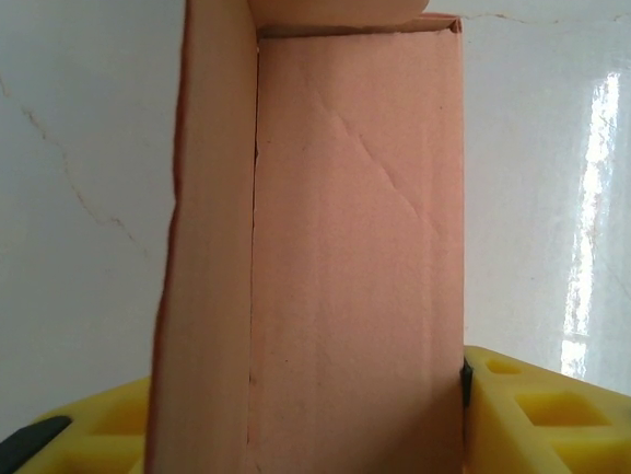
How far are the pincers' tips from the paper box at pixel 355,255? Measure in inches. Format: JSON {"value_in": 1.2}
